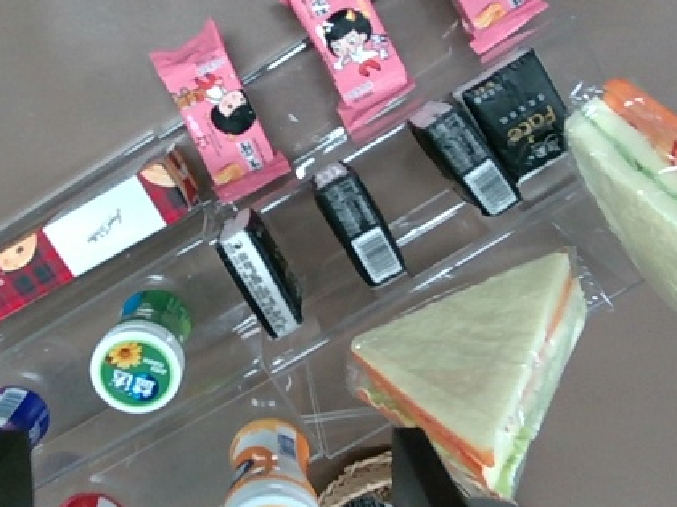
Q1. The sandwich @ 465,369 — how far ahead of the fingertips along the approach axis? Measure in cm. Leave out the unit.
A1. 16.2

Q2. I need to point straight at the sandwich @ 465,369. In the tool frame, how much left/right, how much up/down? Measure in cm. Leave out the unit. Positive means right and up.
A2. (11.7, -4.5)

